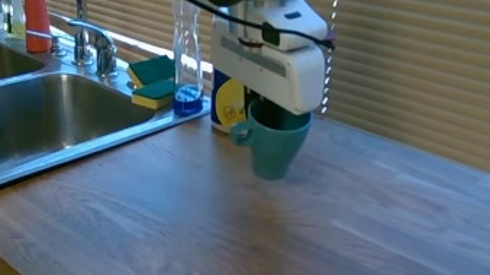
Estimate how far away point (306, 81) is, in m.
0.650
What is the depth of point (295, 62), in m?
0.641
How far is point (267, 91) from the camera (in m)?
0.718
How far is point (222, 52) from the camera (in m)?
0.781
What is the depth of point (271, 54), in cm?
66.6
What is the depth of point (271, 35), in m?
0.647
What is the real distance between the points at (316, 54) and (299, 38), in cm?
3.4
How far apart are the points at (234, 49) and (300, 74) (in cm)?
14.7
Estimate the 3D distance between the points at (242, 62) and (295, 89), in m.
0.109
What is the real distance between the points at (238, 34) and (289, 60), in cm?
8.0
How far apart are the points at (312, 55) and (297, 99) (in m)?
0.051
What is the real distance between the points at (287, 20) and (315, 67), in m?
0.061
